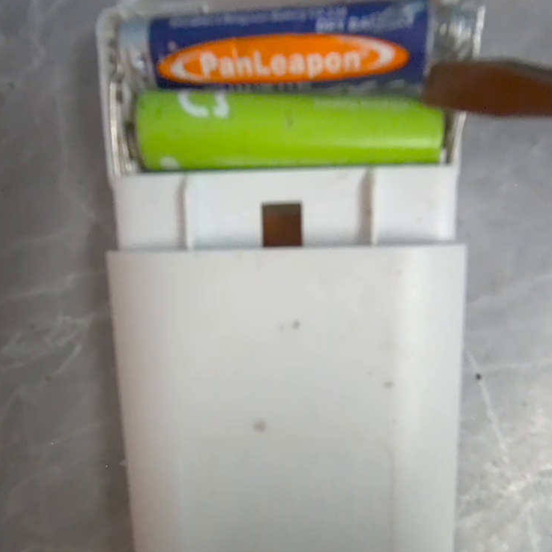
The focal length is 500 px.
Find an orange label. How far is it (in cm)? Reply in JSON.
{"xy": [263, 58], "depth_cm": 6.9}
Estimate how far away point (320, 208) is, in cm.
7.2
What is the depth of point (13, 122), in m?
0.087
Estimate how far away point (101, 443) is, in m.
0.097
